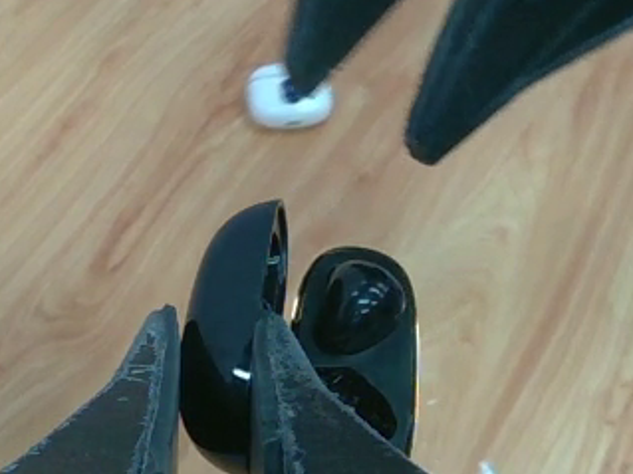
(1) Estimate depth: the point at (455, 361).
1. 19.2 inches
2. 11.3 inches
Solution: 1
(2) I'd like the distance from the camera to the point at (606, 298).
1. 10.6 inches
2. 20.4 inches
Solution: 2
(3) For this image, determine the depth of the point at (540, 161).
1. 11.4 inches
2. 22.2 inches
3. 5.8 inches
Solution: 2
